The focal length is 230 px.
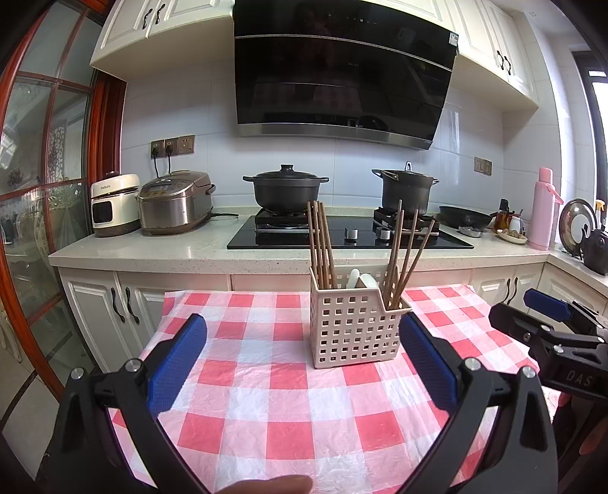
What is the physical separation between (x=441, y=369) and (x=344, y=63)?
0.98m

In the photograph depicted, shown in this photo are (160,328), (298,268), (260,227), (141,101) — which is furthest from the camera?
(141,101)

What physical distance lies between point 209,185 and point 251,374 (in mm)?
784

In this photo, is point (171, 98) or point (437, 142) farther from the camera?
point (437, 142)

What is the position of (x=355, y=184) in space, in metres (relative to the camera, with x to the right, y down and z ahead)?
(0.251, -0.316, 1.090)

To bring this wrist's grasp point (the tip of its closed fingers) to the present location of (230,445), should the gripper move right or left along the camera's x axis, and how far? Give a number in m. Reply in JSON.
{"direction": "left", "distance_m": 0.086}

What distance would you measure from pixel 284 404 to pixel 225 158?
3.387 feet

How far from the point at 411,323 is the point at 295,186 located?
657 mm

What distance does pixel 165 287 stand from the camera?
0.56 m

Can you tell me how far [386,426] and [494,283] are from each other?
2.504 ft

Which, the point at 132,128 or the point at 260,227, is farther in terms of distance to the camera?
the point at 132,128

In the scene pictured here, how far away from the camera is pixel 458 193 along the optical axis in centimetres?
113.2

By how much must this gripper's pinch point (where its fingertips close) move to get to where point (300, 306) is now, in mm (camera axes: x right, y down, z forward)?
(-6, 93, 391)

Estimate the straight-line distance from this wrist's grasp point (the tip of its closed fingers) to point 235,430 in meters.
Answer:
0.23

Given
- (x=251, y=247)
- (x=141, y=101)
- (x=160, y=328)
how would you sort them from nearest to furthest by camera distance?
(x=160, y=328), (x=251, y=247), (x=141, y=101)

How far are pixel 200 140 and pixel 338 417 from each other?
1.16 m

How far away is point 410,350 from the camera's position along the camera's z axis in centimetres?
9.8

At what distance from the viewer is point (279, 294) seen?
1.882ft

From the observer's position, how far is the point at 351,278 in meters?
0.35

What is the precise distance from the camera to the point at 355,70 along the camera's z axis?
0.70 meters

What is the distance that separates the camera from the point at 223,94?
2.939ft

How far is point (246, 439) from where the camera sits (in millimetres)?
210

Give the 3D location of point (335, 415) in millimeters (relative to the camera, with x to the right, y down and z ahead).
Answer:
(42, 217, 251)

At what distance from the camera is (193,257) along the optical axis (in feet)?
1.77

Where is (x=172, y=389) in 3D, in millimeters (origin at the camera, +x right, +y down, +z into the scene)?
(-52, 56, 71)

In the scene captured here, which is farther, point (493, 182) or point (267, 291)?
point (493, 182)

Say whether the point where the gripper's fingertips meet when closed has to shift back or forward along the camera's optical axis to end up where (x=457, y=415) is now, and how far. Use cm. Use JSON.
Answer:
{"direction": "back", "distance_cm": 8.6}
